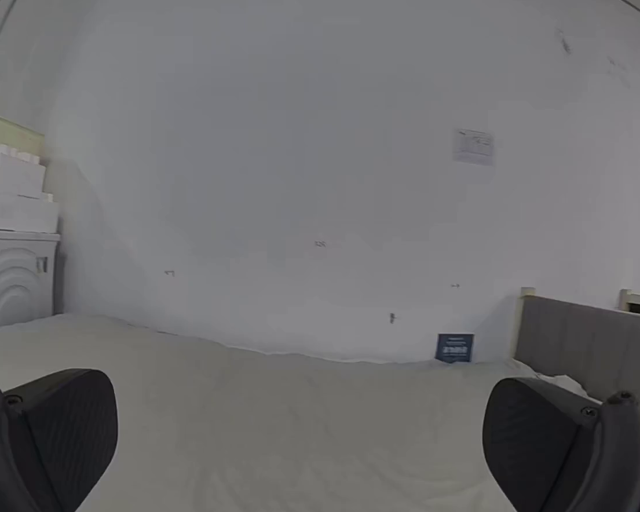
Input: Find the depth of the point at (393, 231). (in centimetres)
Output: 136.0 cm
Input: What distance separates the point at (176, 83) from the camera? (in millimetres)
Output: 1333 mm
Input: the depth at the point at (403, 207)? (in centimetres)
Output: 135.9 cm
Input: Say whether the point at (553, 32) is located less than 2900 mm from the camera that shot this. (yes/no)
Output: yes
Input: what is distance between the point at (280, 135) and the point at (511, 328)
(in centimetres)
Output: 138.1 cm
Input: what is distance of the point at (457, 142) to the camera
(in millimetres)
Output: 1360 mm
